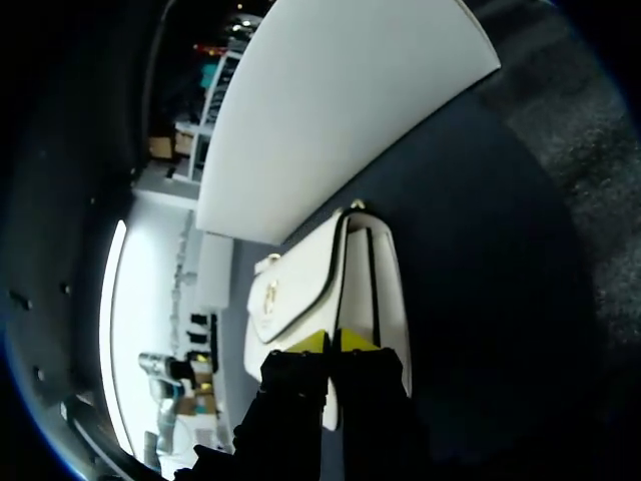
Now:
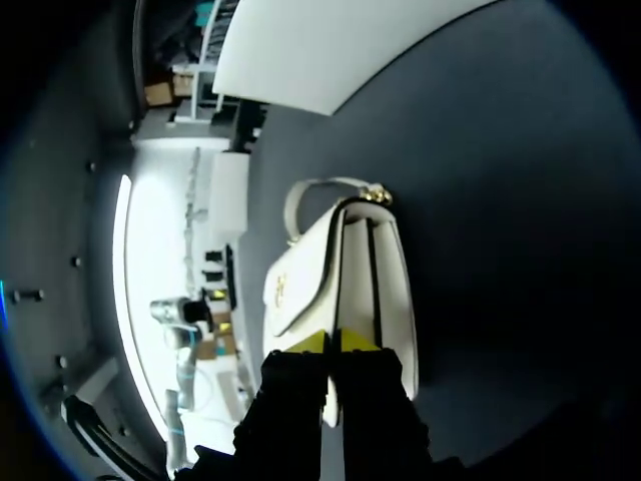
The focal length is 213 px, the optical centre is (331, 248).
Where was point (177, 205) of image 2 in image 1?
[168, 263]
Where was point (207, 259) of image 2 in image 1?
[193, 320]
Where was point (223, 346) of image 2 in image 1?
[204, 405]
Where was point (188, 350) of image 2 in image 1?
[171, 401]
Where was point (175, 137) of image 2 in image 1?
[172, 194]
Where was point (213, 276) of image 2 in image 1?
[197, 338]
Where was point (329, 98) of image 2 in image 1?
[275, 235]
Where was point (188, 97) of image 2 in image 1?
[187, 157]
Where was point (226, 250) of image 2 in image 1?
[211, 316]
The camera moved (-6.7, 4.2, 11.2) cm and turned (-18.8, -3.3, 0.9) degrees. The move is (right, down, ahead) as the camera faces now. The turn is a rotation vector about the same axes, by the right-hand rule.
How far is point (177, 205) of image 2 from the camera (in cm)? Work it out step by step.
Match in image 1: (168, 263)
Lens distortion: too large to triangulate
Depth ≈ 248.6 cm
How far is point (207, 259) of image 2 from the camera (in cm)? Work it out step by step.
Match in image 1: (193, 320)
Lens distortion: too large to triangulate
Depth ≈ 206.2 cm
